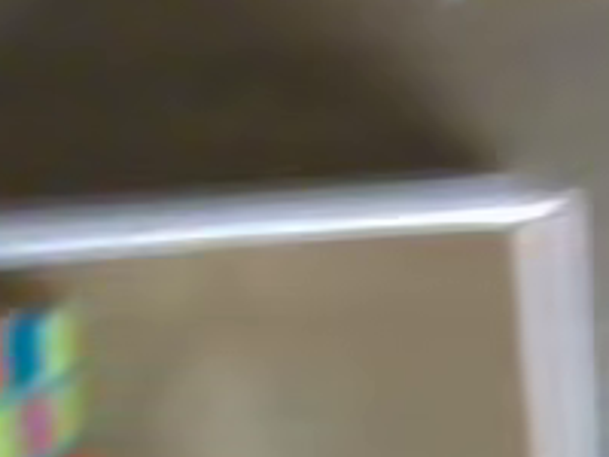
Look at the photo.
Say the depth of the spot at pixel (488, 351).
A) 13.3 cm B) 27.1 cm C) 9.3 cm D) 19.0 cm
B
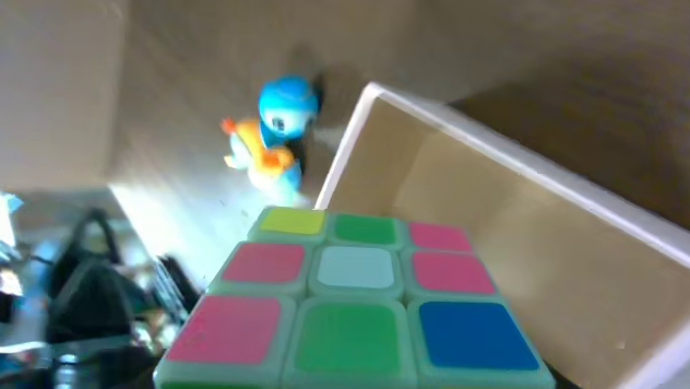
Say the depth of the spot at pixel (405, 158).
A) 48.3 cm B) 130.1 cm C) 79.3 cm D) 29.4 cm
D
